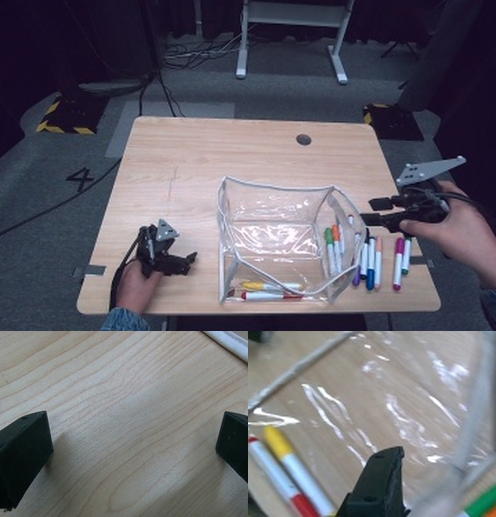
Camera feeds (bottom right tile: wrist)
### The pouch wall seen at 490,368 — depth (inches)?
5.2 in

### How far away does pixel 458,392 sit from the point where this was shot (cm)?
35.4 cm

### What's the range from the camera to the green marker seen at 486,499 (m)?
0.282 m

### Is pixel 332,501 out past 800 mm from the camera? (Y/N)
N

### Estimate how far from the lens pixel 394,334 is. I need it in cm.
40.8 cm

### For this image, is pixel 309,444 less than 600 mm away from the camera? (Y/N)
Y

